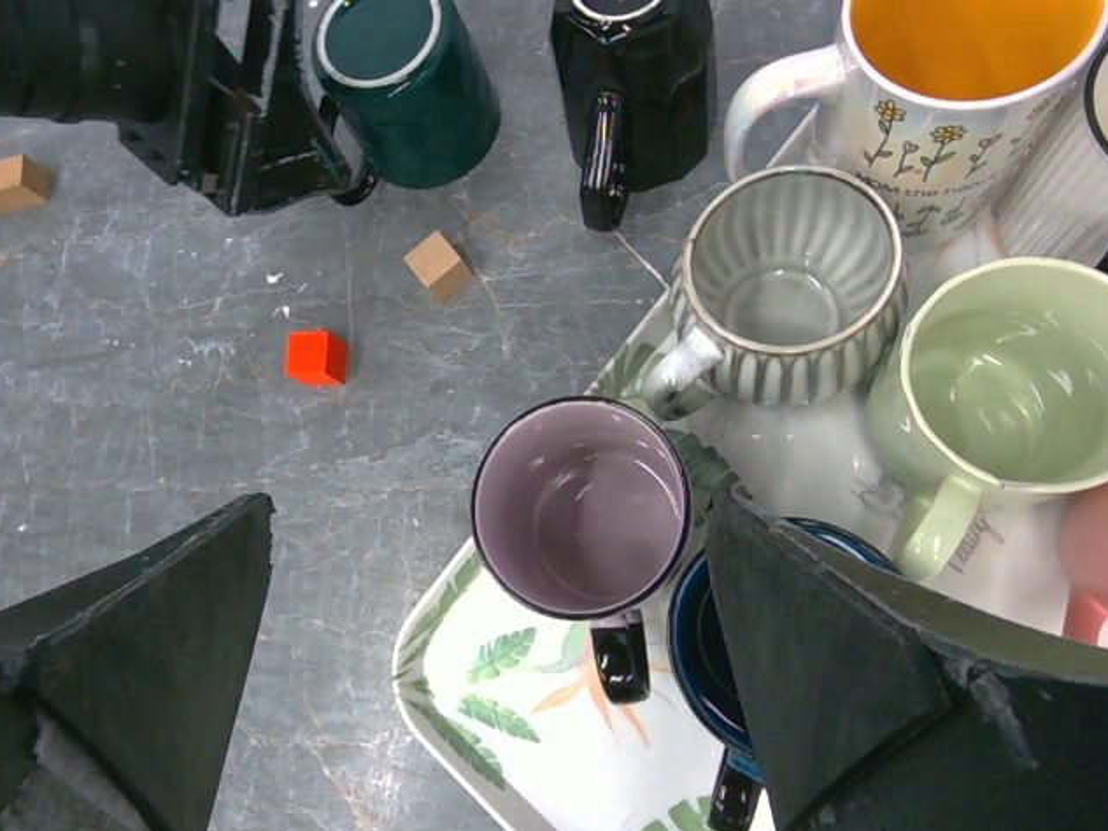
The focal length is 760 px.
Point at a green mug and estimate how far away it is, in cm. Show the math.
Pixel: (398, 69)
Endpoints: (344, 116), (476, 50)
Apparent size = √((476 - 344)² + (116 - 50)²) = 148 px
Physical size ≈ 7.9 cm
Distance = focal length · physical size / apparent size = 760 · 7.9 / 148 = 40.6 cm
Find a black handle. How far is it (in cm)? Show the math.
Pixel: (605, 193)
Endpoints: (603, 92), (603, 230)
Apparent size = 230 - 92 = 138 px
Physical size ≈ 6.8 cm
Distance = focal length · physical size / apparent size = 760 · 6.8 / 138 = 37.4 cm
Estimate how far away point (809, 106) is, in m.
0.411
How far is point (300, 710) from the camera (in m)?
0.406
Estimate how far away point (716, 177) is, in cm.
41.5
